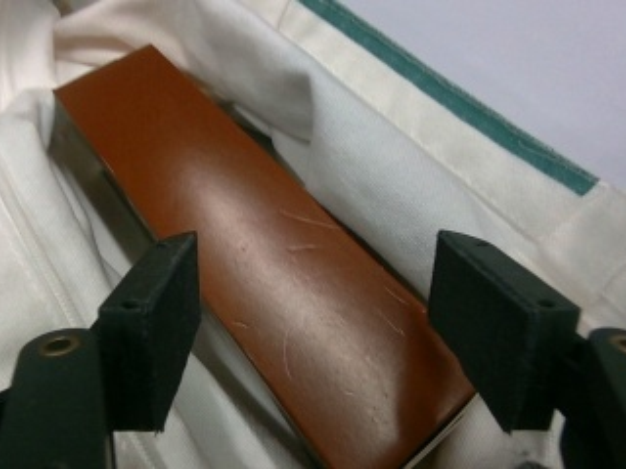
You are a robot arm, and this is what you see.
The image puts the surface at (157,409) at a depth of 2.7 inches.
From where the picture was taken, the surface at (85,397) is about 2.0 inches away.
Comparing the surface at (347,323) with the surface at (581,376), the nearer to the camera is the surface at (581,376).
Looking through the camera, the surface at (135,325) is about 2.5 inches away.
